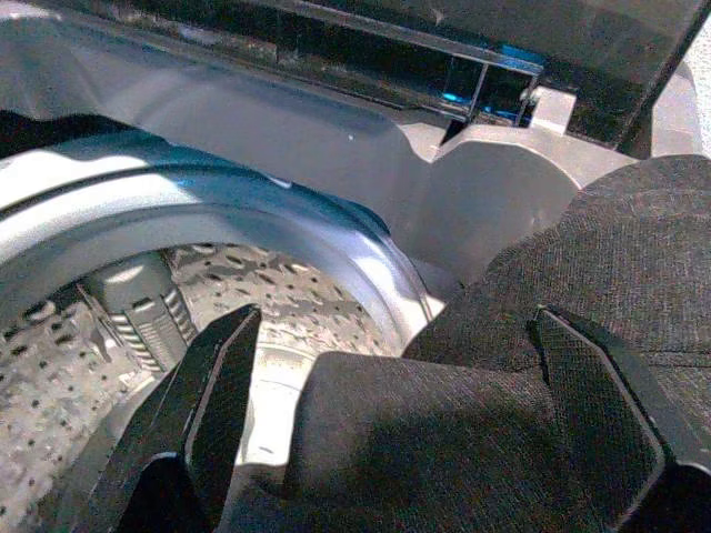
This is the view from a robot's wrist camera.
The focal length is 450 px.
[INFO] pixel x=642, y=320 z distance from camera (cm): 11
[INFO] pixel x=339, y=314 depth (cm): 45
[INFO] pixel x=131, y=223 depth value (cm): 36
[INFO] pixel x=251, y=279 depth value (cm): 47
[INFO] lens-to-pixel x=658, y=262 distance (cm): 11
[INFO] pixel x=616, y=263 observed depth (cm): 12
